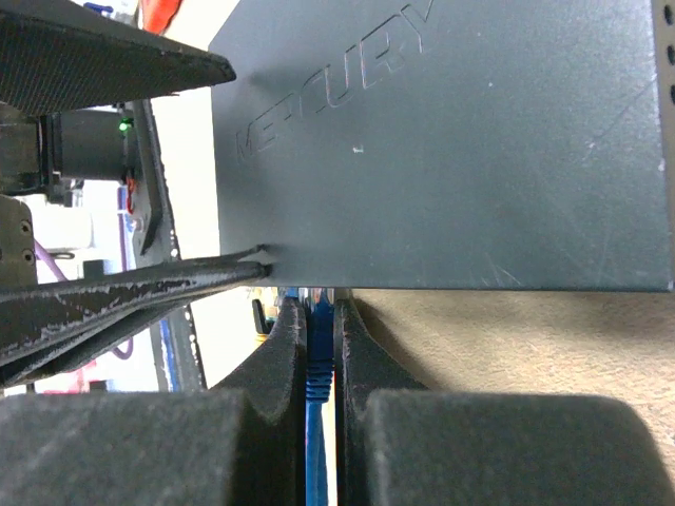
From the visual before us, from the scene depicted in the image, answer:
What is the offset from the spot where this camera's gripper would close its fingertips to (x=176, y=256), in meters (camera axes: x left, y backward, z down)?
(0.115, -0.191, -0.025)

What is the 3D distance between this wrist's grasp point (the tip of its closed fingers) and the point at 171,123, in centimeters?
26.0

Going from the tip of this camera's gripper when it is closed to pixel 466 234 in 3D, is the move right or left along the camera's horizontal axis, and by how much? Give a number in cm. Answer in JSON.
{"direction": "right", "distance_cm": 2.7}

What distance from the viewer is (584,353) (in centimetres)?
8.8

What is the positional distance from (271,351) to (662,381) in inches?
2.83

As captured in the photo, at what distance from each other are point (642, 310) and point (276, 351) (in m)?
0.069

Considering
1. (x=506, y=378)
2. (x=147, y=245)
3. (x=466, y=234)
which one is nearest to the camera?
(x=466, y=234)

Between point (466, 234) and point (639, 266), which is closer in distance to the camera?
point (639, 266)

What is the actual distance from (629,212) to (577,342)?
4.1 centimetres

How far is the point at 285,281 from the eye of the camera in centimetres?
13.3

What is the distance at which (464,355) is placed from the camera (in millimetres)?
113

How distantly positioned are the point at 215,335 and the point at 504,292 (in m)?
0.210

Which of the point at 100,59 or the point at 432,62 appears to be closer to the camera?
the point at 432,62

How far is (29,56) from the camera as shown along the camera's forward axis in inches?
4.83

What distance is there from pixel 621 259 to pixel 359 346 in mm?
57

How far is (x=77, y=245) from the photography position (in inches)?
29.83

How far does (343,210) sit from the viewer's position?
0.353 feet

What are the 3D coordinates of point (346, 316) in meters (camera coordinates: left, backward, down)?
(-0.002, -0.123, 0.017)

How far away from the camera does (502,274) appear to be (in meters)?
0.071

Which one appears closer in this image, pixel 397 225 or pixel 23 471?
pixel 23 471

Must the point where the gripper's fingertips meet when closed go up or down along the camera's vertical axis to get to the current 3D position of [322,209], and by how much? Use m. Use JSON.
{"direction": "up", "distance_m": 0.039}

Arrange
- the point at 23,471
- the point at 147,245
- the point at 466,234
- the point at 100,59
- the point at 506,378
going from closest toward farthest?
the point at 23,471 → the point at 466,234 → the point at 506,378 → the point at 100,59 → the point at 147,245

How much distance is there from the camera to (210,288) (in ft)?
0.427

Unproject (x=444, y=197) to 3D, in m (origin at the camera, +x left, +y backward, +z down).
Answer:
(-0.019, -0.081, -0.010)

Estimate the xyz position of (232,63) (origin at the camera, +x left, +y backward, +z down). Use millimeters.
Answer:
(38, -164, -68)

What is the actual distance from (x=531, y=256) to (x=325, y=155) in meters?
0.061

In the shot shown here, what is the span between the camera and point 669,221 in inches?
2.12
